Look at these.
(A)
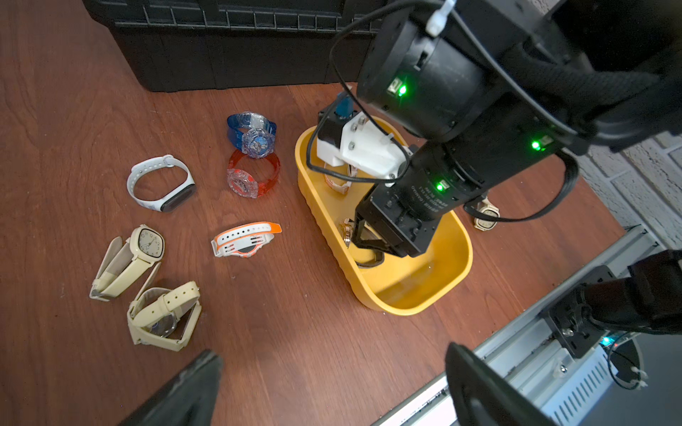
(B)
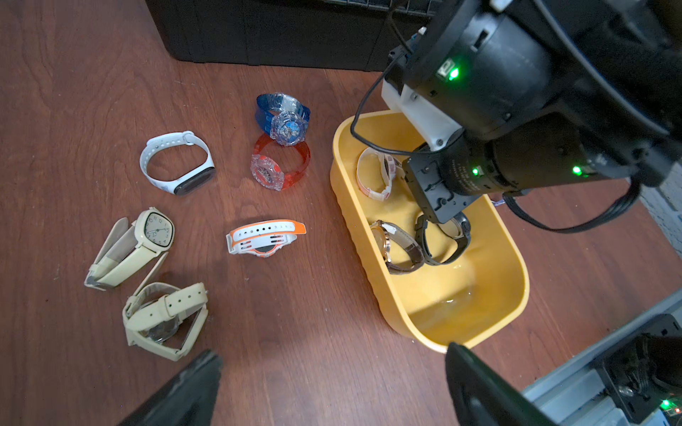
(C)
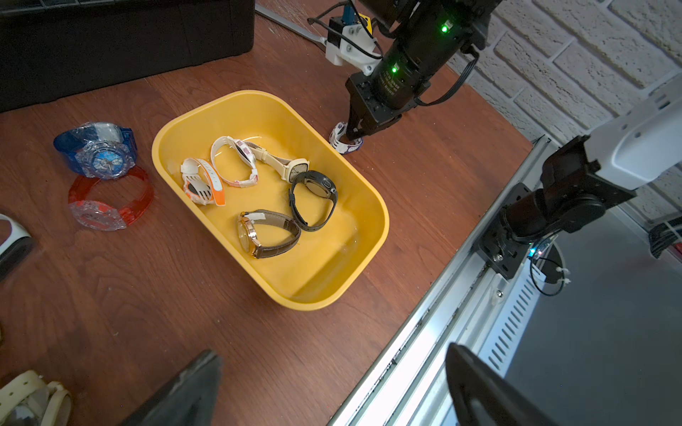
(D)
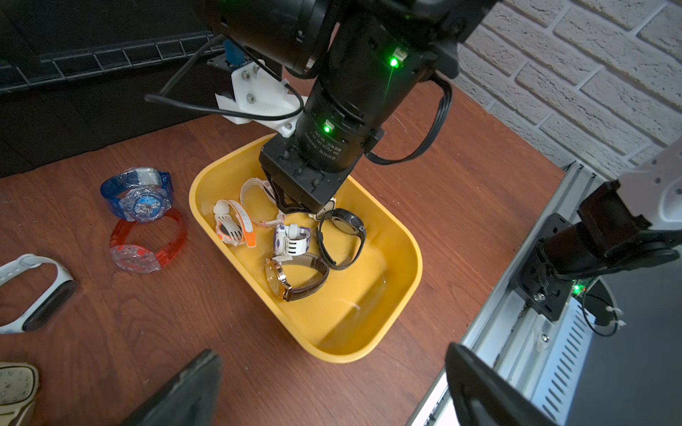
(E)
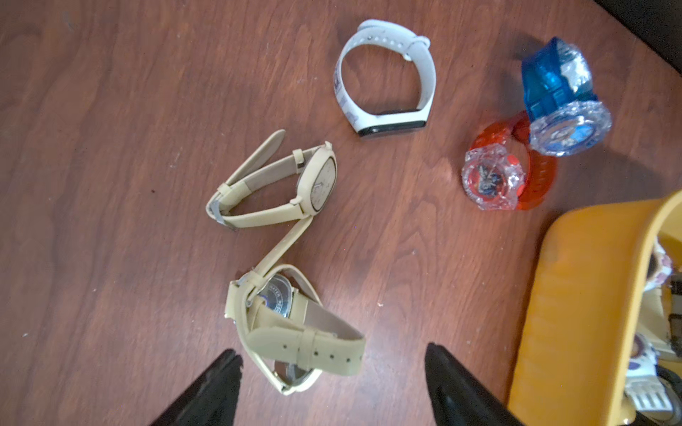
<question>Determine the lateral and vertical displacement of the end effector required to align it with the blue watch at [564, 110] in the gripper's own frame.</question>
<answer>13.4 cm right, then 7.7 cm up</answer>
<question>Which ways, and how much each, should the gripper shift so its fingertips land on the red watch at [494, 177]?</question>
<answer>10.0 cm right, then 4.0 cm up, then 8.3 cm forward</answer>
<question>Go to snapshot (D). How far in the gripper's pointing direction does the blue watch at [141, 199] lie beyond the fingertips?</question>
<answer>16.5 cm</answer>
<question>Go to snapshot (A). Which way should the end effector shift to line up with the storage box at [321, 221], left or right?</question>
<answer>left</answer>
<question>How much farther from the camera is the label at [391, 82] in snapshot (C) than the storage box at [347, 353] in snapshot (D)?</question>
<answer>7.9 cm</answer>
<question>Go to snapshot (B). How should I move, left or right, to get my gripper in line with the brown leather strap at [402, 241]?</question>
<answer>right</answer>
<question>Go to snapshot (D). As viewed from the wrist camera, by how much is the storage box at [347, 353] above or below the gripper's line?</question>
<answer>10.5 cm down</answer>
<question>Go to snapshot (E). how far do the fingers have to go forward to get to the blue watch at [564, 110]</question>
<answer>8.9 cm</answer>
